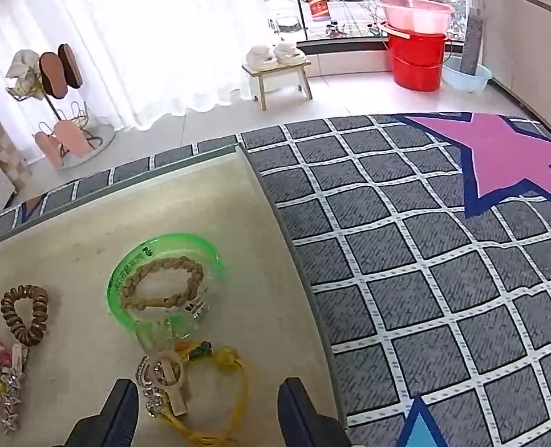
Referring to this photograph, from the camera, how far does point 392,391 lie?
0.15 metres

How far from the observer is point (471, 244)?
0.683ft

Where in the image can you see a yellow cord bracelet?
(239,401)

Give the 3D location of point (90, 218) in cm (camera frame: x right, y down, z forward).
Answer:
(-14.5, -0.8, 25.2)

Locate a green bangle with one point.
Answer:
(167,253)

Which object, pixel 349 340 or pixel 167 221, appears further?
pixel 167 221

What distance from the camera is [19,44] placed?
1.25m

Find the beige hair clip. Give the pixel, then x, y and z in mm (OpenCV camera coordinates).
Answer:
(173, 384), at (-48, 78, 152)

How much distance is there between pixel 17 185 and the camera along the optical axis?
1.49 m

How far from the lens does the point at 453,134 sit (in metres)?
0.30

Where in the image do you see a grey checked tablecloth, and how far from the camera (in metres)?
(473, 322), 0.173 metres

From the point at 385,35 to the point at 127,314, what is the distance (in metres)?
1.97

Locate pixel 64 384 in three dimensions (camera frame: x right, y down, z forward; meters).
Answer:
(-0.125, 0.093, 0.165)

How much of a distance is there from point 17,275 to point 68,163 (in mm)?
1556

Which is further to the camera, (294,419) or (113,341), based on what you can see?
(113,341)

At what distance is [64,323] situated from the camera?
0.20m

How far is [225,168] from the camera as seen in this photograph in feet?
0.86

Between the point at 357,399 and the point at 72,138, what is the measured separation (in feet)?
5.66

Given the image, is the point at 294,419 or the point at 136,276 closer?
the point at 294,419

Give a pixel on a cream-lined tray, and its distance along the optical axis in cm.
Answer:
(79,230), 25.3 cm

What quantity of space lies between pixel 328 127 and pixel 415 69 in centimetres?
151.5

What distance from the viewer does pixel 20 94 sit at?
1291 millimetres
